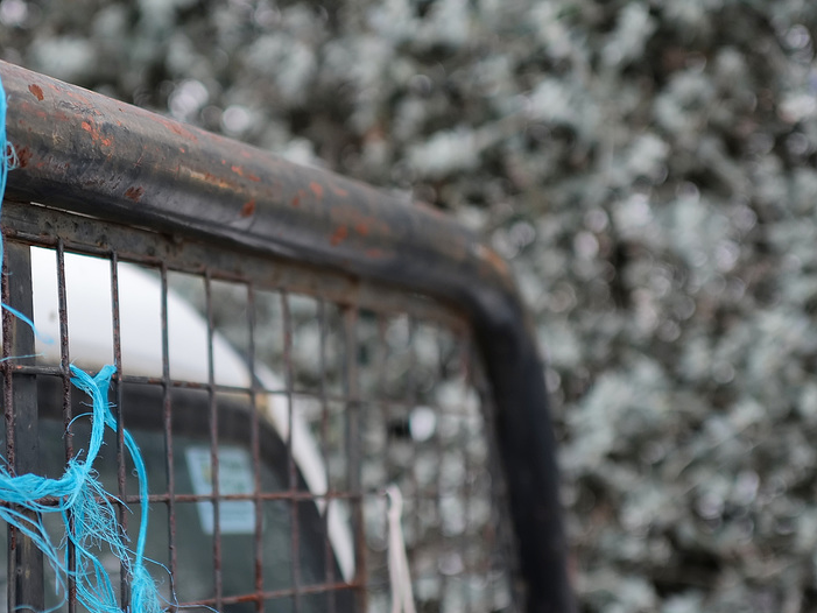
<question>How far off is the white sticker on window from whoever took this picture? Tell me briefly.</question>
<answer>It's about 1.059 m away.</answer>
